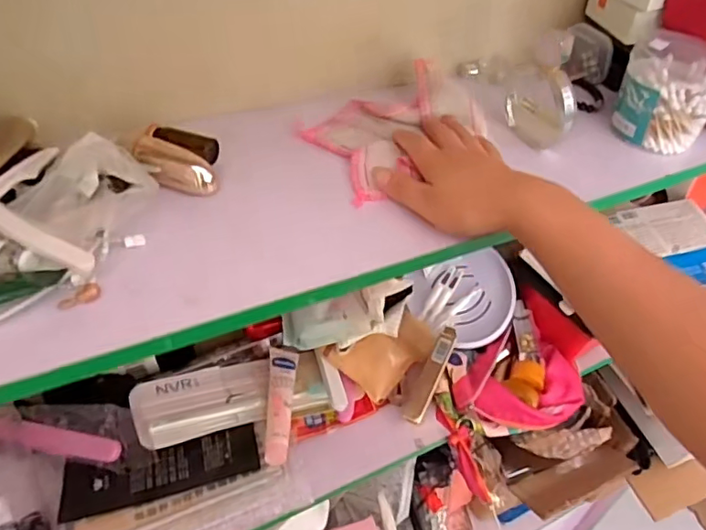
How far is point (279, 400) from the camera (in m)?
0.555
